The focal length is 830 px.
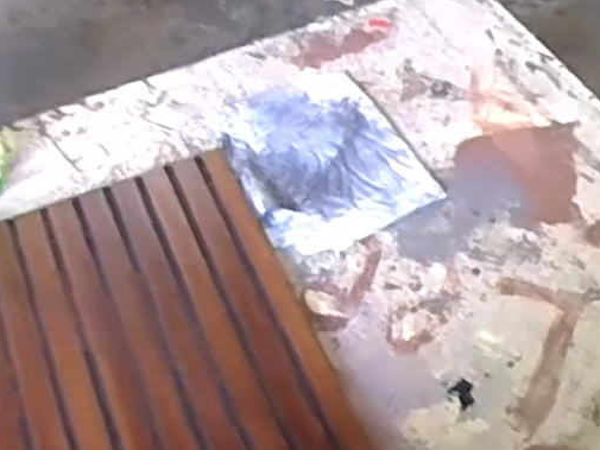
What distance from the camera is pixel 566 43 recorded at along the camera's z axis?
7.111ft

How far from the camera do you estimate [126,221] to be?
835 millimetres

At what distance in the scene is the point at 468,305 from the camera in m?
0.751

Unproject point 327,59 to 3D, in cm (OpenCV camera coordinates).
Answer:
(3.5, -19.6, 99.8)

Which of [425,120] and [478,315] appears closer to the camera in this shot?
[478,315]

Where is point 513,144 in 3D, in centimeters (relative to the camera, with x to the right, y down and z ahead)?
(23.1, -8.7, 88.1)

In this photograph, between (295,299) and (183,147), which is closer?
(295,299)

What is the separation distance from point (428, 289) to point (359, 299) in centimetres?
6.5

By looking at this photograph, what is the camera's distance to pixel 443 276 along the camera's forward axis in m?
0.775

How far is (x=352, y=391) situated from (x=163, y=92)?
0.436 meters

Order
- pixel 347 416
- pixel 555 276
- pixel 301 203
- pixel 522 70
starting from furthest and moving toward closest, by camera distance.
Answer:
pixel 522 70, pixel 301 203, pixel 555 276, pixel 347 416

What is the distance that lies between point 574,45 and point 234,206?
1602 millimetres

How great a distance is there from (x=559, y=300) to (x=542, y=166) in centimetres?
16.9

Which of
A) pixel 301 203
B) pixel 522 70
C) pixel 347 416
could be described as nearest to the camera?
pixel 347 416

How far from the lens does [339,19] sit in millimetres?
1037

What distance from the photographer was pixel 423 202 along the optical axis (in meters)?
0.837

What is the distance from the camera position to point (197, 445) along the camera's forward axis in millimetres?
692

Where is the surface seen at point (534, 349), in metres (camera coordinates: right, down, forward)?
(0.208, 0.111, 0.719)

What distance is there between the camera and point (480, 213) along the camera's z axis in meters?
0.820

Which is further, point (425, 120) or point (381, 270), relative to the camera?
point (425, 120)

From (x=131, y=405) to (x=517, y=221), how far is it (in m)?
0.401

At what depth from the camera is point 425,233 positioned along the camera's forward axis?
80.6 centimetres

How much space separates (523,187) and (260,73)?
1.122 feet
